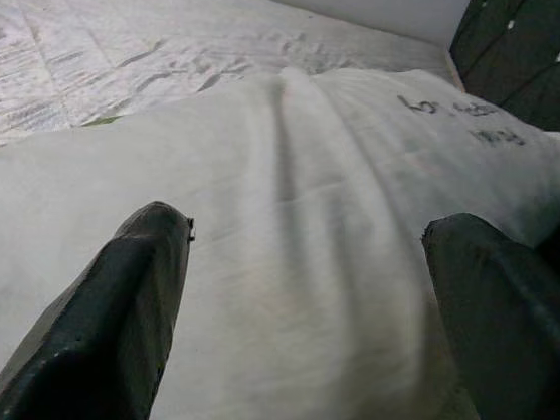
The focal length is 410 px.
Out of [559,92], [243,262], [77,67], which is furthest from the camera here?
[77,67]

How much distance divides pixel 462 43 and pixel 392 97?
90.7 cm

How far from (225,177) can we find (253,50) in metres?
0.757

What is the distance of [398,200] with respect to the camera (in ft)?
0.814

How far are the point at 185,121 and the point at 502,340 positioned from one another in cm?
23.8

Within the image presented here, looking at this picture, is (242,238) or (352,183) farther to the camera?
(352,183)

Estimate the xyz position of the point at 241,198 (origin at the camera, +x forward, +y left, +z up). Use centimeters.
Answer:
(21.5, 2.0, 0.6)

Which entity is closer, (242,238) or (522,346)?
(522,346)

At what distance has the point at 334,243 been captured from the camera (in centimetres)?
20.7

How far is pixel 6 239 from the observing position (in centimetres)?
19.9

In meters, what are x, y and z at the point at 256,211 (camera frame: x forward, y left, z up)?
(0.209, 0.012, -0.001)

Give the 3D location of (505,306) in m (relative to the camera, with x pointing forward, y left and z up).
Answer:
(0.070, -0.038, -0.016)

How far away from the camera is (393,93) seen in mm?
360

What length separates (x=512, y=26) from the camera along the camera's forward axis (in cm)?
79.4

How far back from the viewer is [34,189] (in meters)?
0.221

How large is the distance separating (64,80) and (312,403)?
63.9cm

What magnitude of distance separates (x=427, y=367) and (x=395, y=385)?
29mm

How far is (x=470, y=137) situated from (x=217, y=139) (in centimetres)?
21.8

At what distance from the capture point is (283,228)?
0.670 ft

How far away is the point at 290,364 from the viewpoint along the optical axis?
16.0 cm

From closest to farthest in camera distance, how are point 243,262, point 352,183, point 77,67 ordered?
point 243,262
point 352,183
point 77,67

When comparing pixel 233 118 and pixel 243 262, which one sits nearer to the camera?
pixel 243 262

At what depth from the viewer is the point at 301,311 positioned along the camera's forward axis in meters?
0.176
